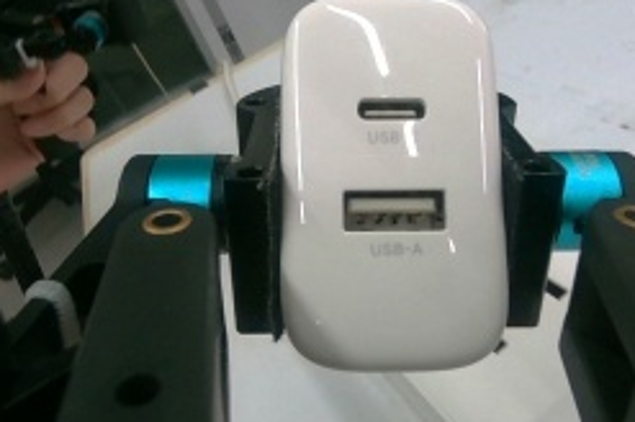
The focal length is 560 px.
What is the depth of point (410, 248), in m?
0.085
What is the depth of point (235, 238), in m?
0.084
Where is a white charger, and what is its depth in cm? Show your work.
Location: (392, 217)
Endpoints: (284, 182), (500, 182)
Apparent span = 500 - 284 = 216 px
Physical span ~ 3.4 cm
Depth = focal length * physical span / apparent span = 560 * 3.4 / 216 = 8.8 cm
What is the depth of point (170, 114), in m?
0.555
